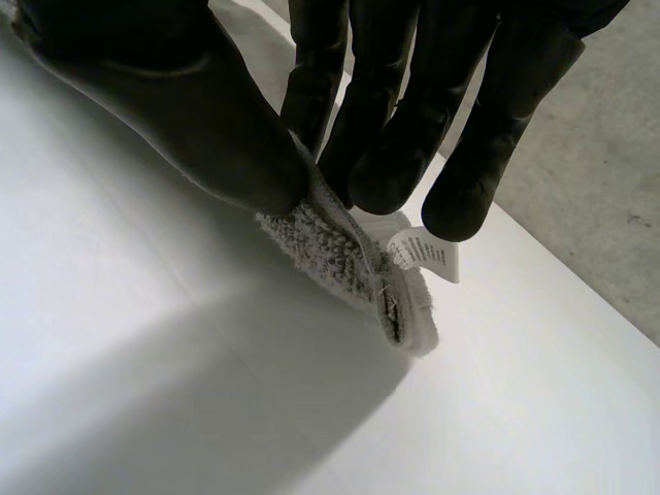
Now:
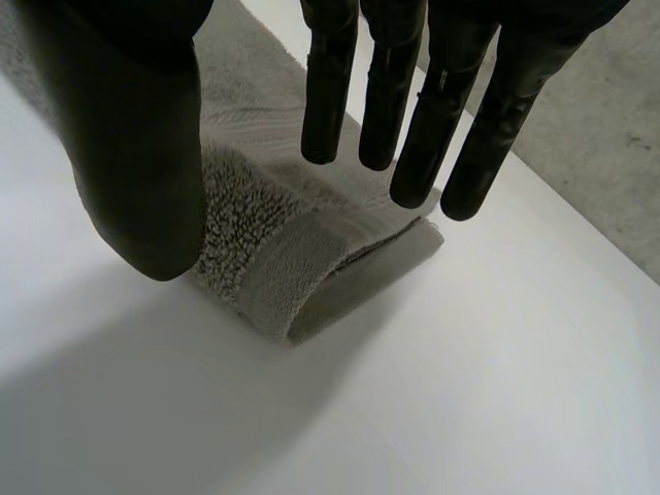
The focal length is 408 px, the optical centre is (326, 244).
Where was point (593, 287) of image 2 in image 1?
[601, 371]
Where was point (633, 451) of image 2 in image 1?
out of view
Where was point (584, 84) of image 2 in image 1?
[584, 165]
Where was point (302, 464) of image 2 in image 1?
out of view
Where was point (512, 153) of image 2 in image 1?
[518, 225]
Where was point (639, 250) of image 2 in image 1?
[646, 320]
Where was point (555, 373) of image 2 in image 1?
[568, 481]
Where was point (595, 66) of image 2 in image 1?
[594, 150]
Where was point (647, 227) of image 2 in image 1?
[652, 299]
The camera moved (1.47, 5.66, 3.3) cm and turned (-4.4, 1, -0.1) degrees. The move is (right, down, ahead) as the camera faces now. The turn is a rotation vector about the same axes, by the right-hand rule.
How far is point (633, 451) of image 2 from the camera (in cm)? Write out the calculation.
Same point in image 1: out of view, so can't triangulate
Depth by eye ≈ 23.9 cm
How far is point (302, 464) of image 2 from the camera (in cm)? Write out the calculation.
Same point in image 1: out of view, so can't triangulate
Depth by eye ≈ 13.3 cm
